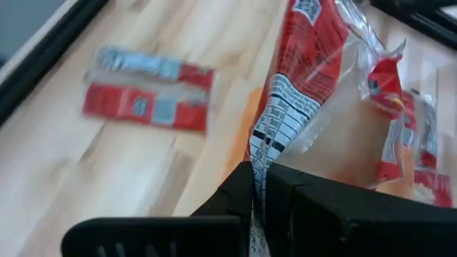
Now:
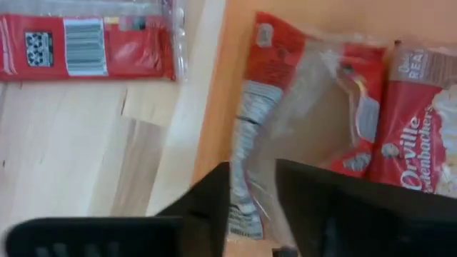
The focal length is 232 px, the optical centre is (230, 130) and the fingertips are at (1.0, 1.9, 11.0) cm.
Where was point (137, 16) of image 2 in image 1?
[193, 101]
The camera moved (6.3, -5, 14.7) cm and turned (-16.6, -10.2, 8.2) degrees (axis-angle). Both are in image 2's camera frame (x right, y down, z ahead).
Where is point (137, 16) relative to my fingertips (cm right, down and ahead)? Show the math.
In image 1: (193, 101)
Lens distortion: small
Corrected for the turn = (193, 101) rotated by (16.6, 10.2, -8.2) degrees = (224, 32)
Parallax in x = 224 - 137 = 87 px
Pixels from centre = 224 - 230 = -6 px
Depth = (focal length · move right - pixels from centre · move ahead) / parallax = (232 · 6.3 - (-6) · 14.7) / 87 = (1461.6 - (-88.2)) / 87 = 1549.8 / 87 = 17.8 cm
Right of the camera = (x - centre x) · depth / focal length = (137 - 230) · 17.8 / 232 = -7.1 cm
Down from the camera = (y - centre y) · depth / focal length = (16 - 130) · 17.8 / 232 = -8.7 cm
From the fingertips = (right, down, depth) - fingertips = (-7.1, -8.7, 17.8) - (1.0, 1.9, 11.0) = (-8.1, -10.6, 6.8) cm
Would the fingertips close on that exact spot? no
